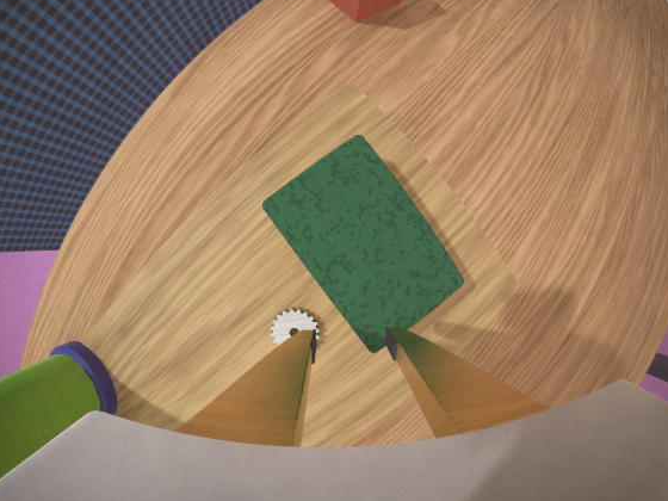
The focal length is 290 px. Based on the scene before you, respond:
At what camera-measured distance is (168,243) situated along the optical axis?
0.20m

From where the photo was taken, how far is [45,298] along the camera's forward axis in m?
0.20

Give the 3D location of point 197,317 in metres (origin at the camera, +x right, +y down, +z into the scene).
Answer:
(-0.103, 0.052, 0.202)

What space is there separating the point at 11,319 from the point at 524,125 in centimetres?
250.1

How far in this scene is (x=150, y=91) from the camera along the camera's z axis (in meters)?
0.47

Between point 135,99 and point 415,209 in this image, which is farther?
point 135,99

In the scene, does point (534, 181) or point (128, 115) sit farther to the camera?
point (128, 115)

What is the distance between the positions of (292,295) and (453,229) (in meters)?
0.13

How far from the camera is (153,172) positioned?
20.0 cm

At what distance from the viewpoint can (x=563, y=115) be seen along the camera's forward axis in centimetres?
21.1

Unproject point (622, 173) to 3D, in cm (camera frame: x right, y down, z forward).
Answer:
(33.8, -8.8, 21.5)

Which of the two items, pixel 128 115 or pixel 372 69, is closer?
pixel 372 69

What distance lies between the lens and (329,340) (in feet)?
0.67

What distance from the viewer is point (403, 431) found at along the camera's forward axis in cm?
21.3

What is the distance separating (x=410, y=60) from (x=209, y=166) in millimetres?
186

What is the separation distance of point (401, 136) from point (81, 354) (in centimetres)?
33.4

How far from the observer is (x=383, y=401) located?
20.8cm

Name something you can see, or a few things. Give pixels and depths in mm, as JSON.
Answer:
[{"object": "gear", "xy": [291, 322], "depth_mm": 196}, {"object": "sponge", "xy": [364, 241], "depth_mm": 167}]
